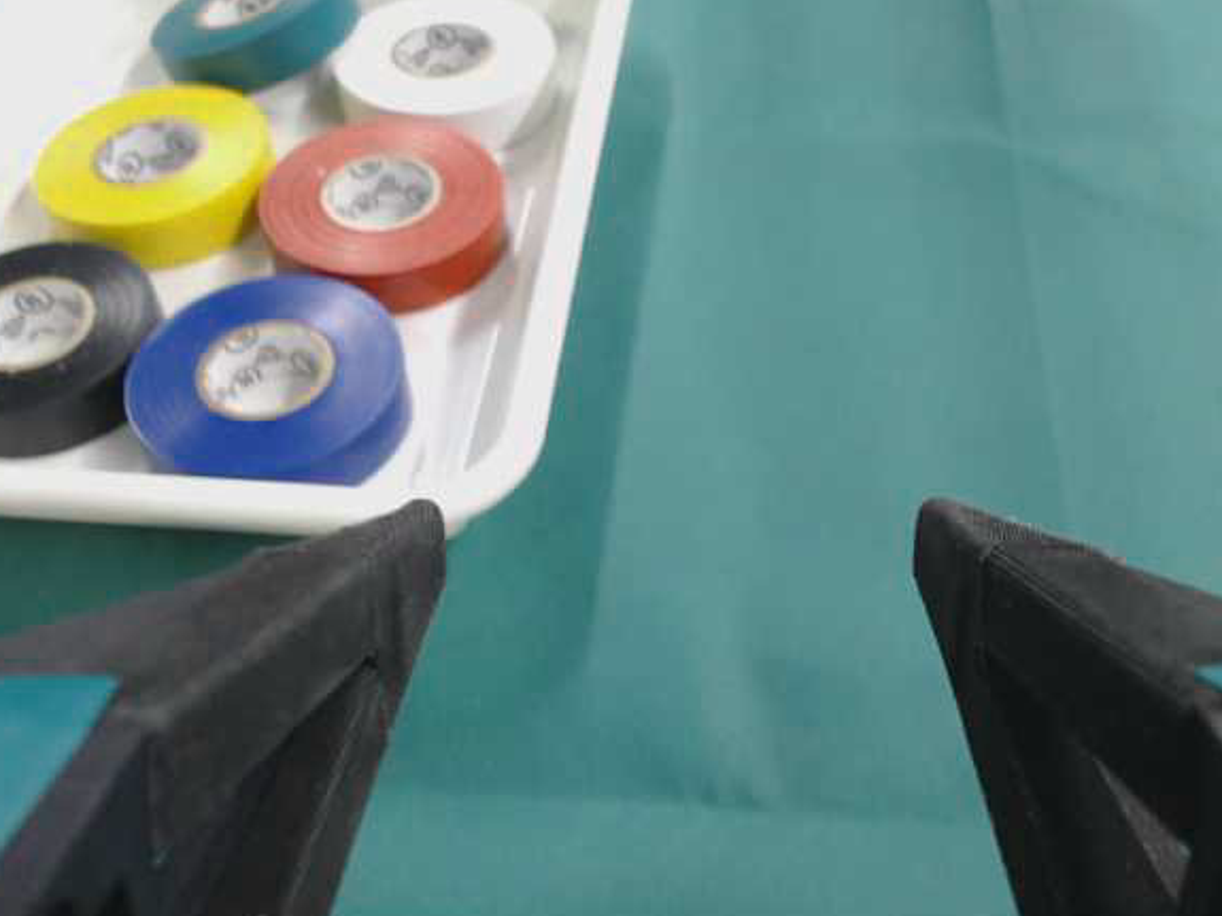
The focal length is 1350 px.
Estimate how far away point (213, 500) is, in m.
0.32
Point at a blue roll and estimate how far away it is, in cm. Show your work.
Pixel: (275, 377)
Edges: (131, 367), (407, 385)
Apparent size = sqrt((407 - 131)**2 + (385 - 367)**2) = 277 px
Actual size ~ 7.6 cm
Distance from the camera = focal length * actual size / apparent size = 1350 * 7.6 / 277 = 37.0 cm
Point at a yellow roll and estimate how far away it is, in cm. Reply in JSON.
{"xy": [156, 175], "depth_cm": 43.0}
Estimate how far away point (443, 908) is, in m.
0.29
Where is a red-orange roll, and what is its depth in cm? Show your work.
Pixel: (387, 207)
Edges: (279, 166), (502, 250)
Apparent size = sqrt((502 - 279)**2 + (250 - 166)**2) = 238 px
Actual size ~ 7.7 cm
Distance from the camera = focal length * actual size / apparent size = 1350 * 7.7 / 238 = 43.7 cm
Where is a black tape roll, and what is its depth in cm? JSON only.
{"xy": [62, 313], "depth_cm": 39.0}
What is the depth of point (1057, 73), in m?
0.49
